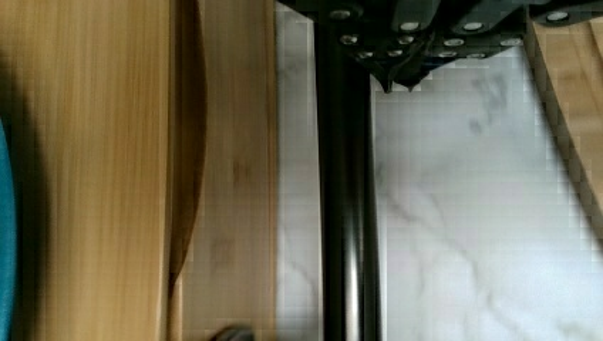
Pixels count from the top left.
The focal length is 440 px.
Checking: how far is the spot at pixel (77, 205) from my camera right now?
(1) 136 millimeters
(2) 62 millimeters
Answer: (1)
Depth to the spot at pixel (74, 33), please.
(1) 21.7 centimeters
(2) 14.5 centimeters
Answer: (2)
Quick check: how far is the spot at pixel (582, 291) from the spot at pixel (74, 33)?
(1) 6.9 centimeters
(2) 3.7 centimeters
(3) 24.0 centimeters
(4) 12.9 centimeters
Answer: (3)
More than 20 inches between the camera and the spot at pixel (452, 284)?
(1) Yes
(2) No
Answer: (2)
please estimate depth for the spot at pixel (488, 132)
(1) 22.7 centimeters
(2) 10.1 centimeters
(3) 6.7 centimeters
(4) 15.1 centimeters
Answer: (1)
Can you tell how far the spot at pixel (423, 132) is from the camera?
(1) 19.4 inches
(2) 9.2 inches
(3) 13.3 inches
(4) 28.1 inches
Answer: (2)
